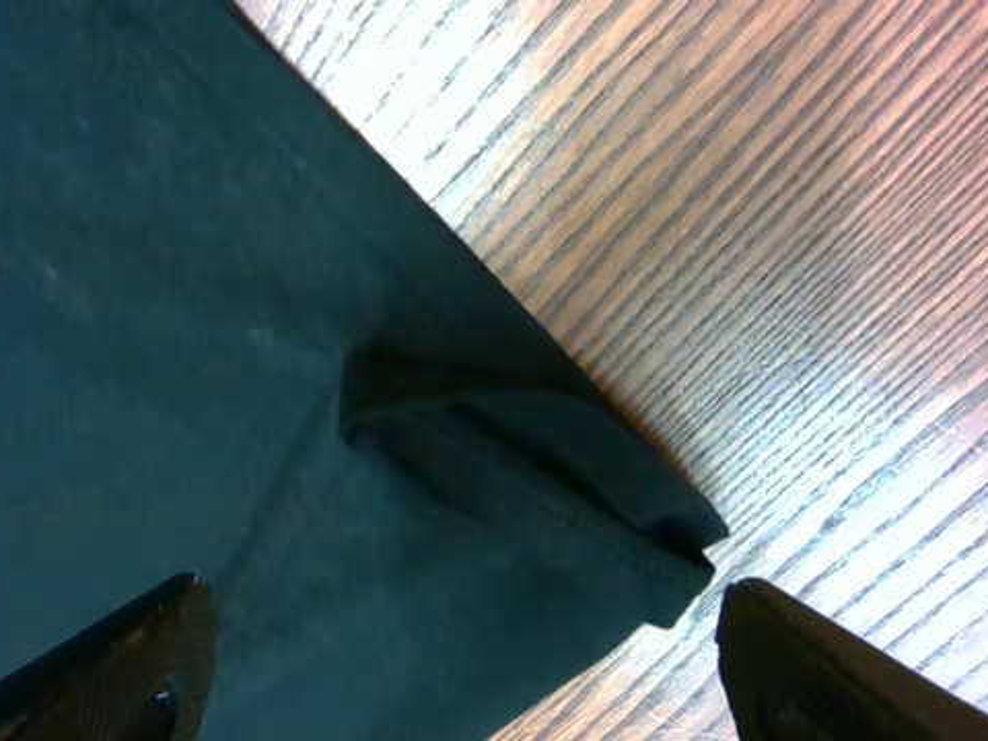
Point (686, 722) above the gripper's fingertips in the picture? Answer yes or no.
no
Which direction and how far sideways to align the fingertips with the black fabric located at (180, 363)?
left 0.083 metres
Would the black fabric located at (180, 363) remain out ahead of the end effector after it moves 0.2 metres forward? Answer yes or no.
no
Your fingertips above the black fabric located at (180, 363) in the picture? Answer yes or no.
no
